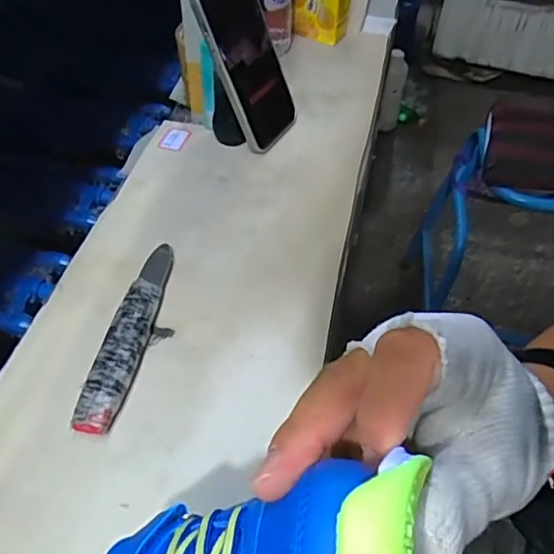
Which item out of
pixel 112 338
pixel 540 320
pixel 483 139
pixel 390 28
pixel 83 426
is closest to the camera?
pixel 83 426

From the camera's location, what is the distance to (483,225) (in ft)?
4.856

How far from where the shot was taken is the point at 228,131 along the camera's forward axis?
0.565 metres

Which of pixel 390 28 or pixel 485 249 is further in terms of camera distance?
pixel 485 249

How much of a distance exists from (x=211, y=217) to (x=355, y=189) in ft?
0.489

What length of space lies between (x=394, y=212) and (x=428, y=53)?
71.3cm

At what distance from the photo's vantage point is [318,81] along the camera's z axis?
650 millimetres

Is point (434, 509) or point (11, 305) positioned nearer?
point (434, 509)

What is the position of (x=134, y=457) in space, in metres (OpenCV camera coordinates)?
(-0.091, 0.116, 0.363)

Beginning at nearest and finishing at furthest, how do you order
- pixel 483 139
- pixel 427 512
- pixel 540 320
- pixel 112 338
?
pixel 427 512
pixel 112 338
pixel 483 139
pixel 540 320

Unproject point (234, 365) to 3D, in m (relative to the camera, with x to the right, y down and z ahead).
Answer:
(-0.031, 0.065, 0.414)

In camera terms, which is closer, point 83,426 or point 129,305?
point 83,426

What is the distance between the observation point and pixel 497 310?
1389mm

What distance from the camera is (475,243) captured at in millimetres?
1496

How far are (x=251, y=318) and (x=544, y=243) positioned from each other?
1.265 meters

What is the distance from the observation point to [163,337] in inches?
16.70

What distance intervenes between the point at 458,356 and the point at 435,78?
6.397 ft

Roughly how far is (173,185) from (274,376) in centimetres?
22.8

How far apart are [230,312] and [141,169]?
0.192 metres

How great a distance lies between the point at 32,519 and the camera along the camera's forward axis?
33.9 centimetres

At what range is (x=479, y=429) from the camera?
0.217 m

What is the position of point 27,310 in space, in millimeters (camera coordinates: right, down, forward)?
(-230, 31, 523)

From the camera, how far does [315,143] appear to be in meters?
0.589
